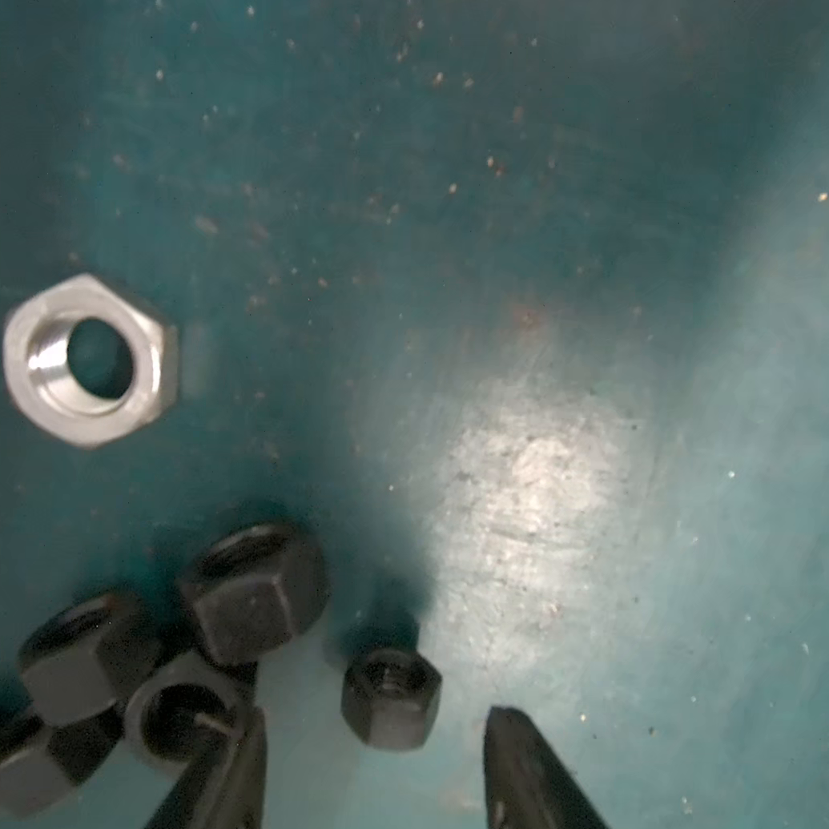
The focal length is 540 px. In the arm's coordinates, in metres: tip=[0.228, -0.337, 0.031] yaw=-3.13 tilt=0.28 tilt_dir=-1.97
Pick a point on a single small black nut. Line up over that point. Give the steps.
Single small black nut: pixel (389, 699)
Going straight down, the gripper lands at: (375, 722)
Error right in the image ≈ 0.003 m
Error up in the image ≈ 0.004 m
Image right, in the arm's axes = (cos(yaw), sin(yaw)) = (cos(-3.13), sin(-3.13)) = (-1.000, -0.012)
Image up, in the arm's axes = (-sin(yaw), cos(yaw)) = (0.012, -1.000)
Move = error right * image right + error up * image up = 0.003 * (-1.000, -0.012) + 0.004 * (0.012, -1.000) = (-0.003, -0.004) m
Goal = tip + move = (0.228, -0.337) + (-0.003, -0.004) = (0.225, -0.341) m
Length of the move = sqrt((-0.003)^2 + (-0.004)^2) = 0.005 m
Lined up before moving (within 0.02 m)? 0.005 < 0.02, so yes
